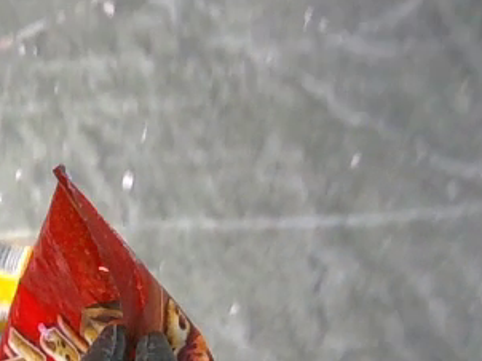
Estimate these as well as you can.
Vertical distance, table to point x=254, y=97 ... 0.0 cm
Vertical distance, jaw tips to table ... 20.9 cm
